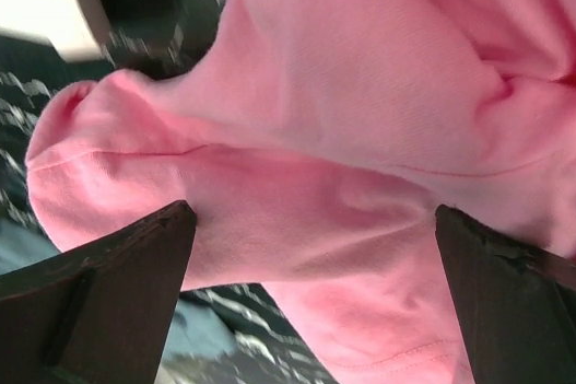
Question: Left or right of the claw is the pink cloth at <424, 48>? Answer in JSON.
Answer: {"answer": "right"}

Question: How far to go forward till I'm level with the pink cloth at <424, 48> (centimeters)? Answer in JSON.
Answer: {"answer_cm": 0.8}

